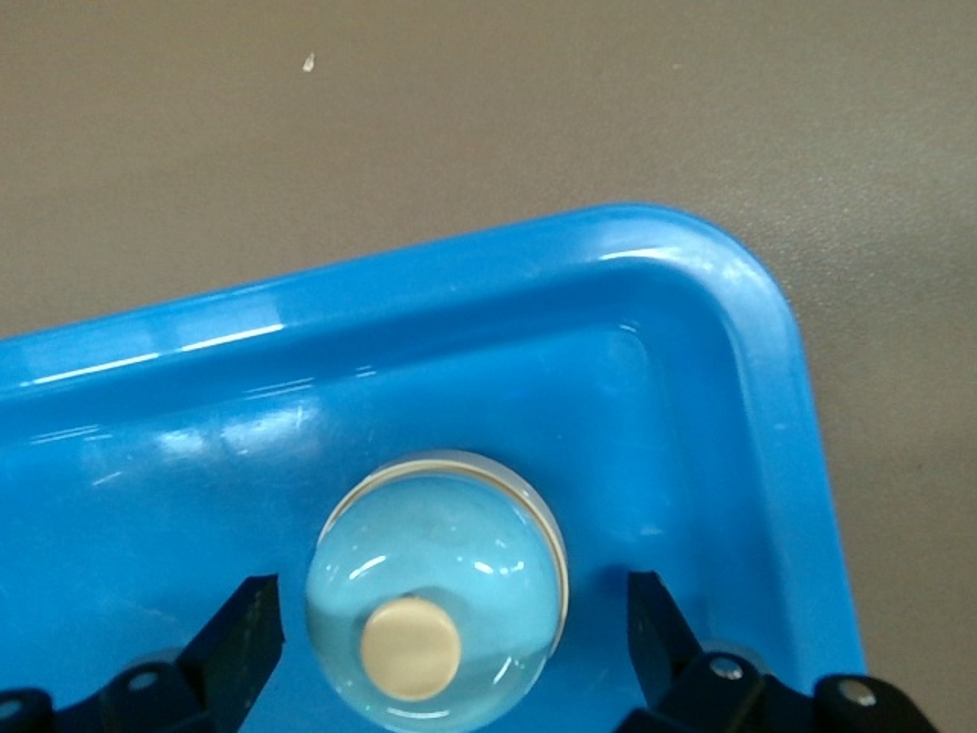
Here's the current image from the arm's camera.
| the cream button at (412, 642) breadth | 0.02 metres |
